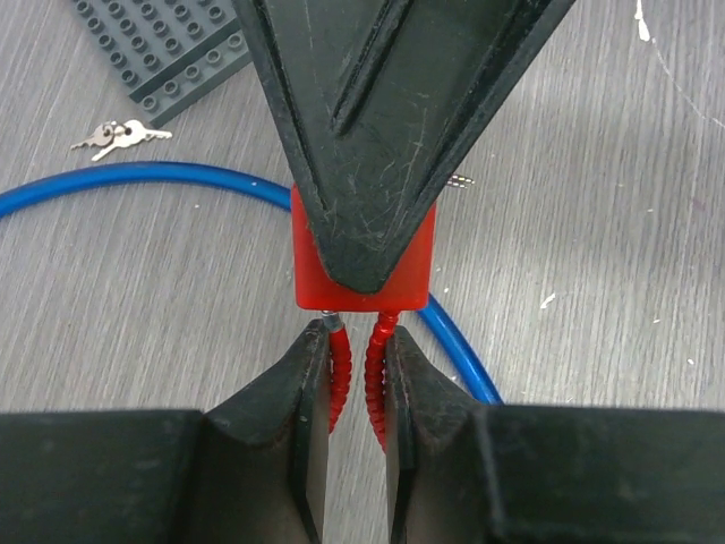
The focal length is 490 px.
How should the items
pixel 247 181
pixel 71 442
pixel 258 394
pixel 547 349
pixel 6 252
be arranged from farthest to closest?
pixel 6 252, pixel 247 181, pixel 547 349, pixel 258 394, pixel 71 442

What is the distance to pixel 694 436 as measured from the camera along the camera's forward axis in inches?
1.31

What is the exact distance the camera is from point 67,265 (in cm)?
29.4

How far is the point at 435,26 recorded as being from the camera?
0.09 metres

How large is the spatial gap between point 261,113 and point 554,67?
172 millimetres

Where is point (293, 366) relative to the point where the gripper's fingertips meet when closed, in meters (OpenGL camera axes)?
(-0.012, -0.002, 0.044)

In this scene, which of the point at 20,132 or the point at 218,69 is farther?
the point at 20,132

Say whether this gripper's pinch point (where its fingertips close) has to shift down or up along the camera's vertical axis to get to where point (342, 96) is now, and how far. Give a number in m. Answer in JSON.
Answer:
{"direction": "up", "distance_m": 0.051}

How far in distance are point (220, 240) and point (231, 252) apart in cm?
1.0

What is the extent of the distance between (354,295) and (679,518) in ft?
0.29

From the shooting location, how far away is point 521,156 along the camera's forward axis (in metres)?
0.27

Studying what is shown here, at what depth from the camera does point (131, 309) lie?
0.28 meters

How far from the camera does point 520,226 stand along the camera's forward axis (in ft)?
0.84

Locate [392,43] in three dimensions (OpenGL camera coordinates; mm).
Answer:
(5, 41, -88)

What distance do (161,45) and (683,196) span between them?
1.005 ft

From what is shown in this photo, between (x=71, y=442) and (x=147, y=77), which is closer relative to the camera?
(x=71, y=442)

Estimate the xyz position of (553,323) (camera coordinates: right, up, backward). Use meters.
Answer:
(0.095, -0.026, -0.244)

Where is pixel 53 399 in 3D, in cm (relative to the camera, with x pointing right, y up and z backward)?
(-17.6, -7.3, -27.7)

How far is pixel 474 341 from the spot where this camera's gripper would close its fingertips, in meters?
0.12

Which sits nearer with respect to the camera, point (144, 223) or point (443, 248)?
point (443, 248)

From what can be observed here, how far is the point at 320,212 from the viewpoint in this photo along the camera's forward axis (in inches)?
3.98

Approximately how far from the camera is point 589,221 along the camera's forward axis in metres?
0.25

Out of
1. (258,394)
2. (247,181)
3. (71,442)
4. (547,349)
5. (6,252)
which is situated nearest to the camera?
(71,442)

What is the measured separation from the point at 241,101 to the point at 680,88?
247 mm

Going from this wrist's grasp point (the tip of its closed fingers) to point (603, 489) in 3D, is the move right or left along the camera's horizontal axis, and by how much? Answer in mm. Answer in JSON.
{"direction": "right", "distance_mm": 18}

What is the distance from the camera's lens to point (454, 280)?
0.26 metres

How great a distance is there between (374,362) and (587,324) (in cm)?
14.9
